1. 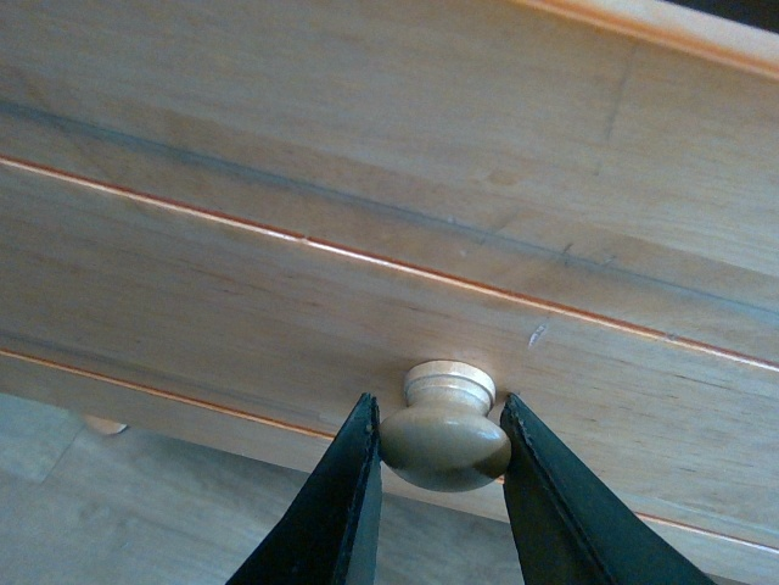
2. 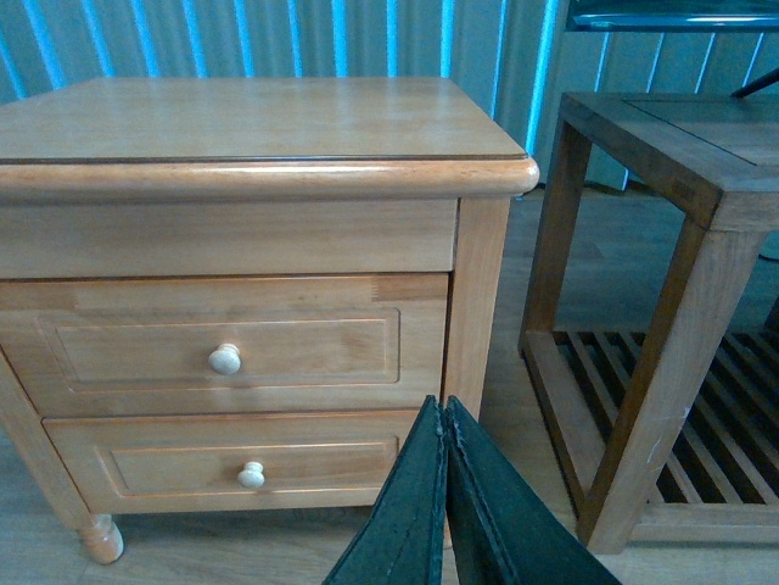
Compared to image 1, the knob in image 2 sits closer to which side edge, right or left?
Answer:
Left
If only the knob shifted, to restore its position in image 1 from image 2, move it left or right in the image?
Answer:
Right
